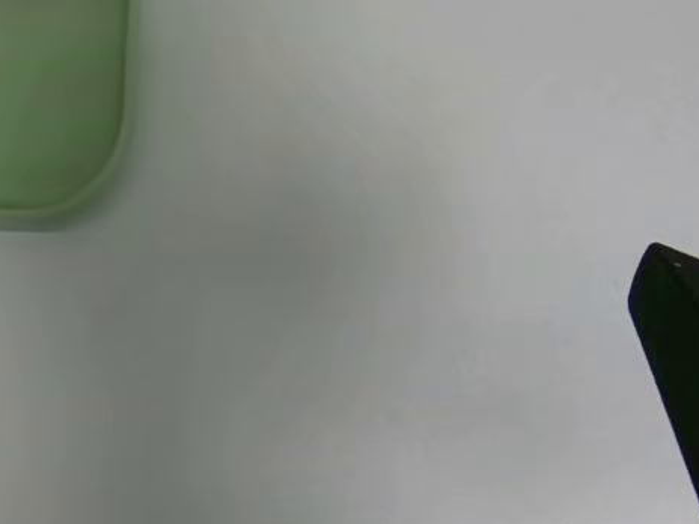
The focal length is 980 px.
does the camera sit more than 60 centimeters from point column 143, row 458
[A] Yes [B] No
[B] No
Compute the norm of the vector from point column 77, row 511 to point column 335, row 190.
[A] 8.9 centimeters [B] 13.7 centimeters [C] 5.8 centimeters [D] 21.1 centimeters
[B] 13.7 centimeters
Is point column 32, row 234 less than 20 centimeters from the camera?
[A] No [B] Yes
[A] No
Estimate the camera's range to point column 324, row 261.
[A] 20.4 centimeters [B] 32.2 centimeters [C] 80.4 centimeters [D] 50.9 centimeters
[B] 32.2 centimeters
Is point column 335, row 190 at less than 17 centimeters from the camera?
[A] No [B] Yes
[A] No
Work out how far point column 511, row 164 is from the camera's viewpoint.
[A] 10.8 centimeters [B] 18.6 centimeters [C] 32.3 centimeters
[C] 32.3 centimeters
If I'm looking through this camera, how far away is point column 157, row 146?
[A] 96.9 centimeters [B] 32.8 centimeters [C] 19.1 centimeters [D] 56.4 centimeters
[B] 32.8 centimeters
